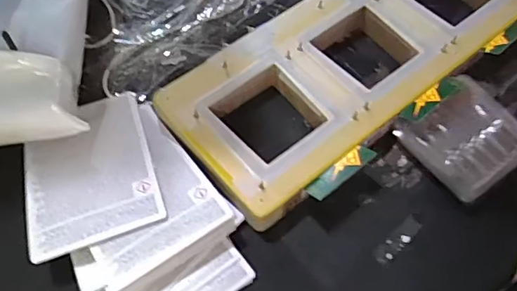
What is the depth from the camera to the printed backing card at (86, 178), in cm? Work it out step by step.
Opposite edges: (25, 217), (158, 181)
Actual span parallel to the image plane ≈ 13.0 cm
Span in pixels = √((158 − 25)² + (217 − 181)²) = 138 px
Focal length ≈ 500 px
Distance = focal length × actual span / span in pixels = 500 × 13.0 / 138 = 47.1 cm
